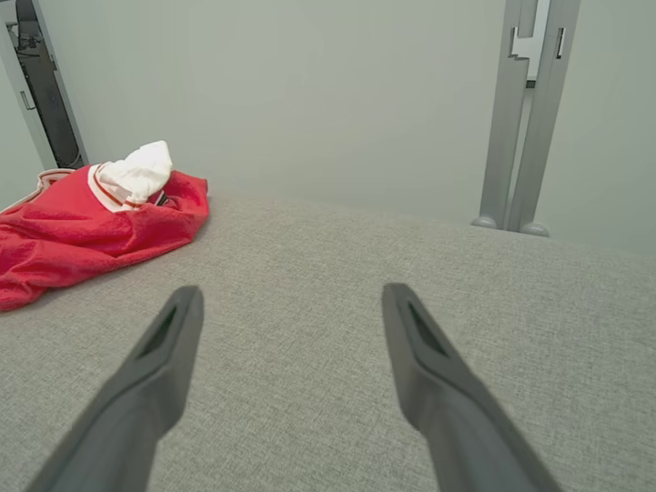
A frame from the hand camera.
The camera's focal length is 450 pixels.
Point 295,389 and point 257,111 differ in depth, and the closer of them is point 295,389.
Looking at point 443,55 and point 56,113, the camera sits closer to point 443,55.
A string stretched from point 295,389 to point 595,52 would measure 564 mm.
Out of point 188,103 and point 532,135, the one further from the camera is point 188,103.
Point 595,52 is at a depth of 575 mm.
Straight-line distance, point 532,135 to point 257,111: 453 mm.
